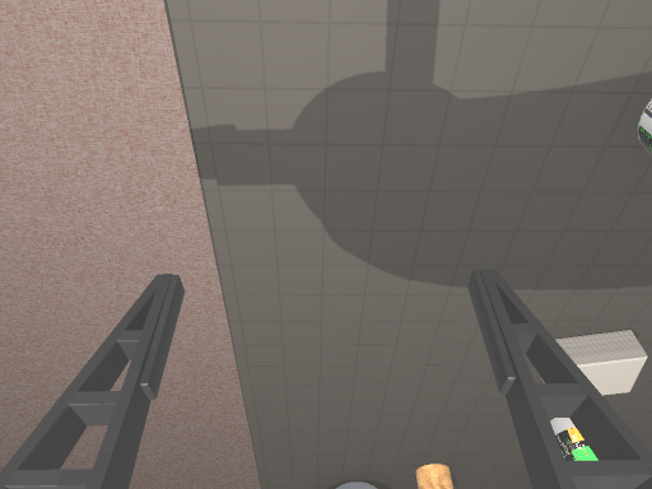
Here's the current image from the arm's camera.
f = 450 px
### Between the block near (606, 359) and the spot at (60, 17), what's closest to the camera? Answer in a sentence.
Measured from the camera, the closer of the block near (606, 359) and the spot at (60, 17) is the block near (606, 359).

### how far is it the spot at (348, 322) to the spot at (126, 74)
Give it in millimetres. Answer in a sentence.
The vector from the spot at (348, 322) to the spot at (126, 74) has a length of 781 mm.

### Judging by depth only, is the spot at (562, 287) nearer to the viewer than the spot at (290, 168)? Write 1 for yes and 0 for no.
0

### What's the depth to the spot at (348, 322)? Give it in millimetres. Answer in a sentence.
Measured from the camera, the spot at (348, 322) is 355 mm away.

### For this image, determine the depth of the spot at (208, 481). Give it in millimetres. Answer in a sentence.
The spot at (208, 481) appears at a camera distance of 2305 mm.

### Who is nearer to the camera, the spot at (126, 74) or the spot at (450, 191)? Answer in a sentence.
For the spot at (126, 74) versus the spot at (450, 191), closer to the camera is the spot at (450, 191).

